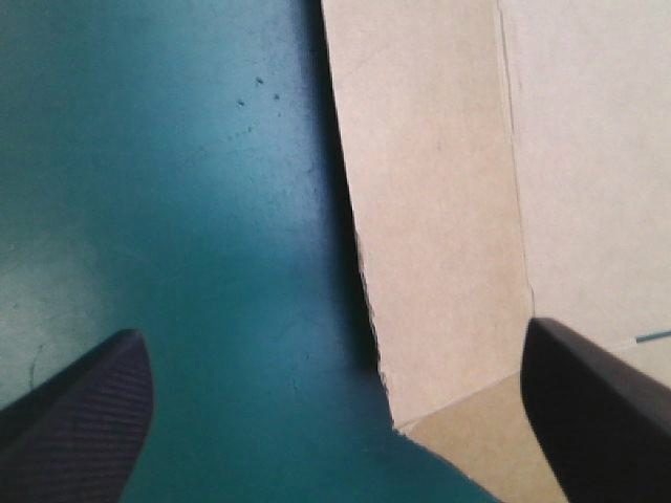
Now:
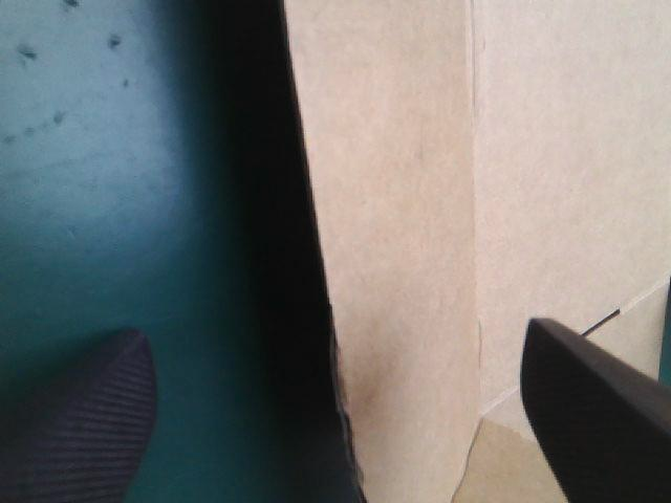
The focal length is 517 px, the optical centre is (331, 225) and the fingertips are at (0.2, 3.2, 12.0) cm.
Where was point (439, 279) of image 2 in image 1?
[461, 229]
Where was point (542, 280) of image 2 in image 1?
[607, 268]
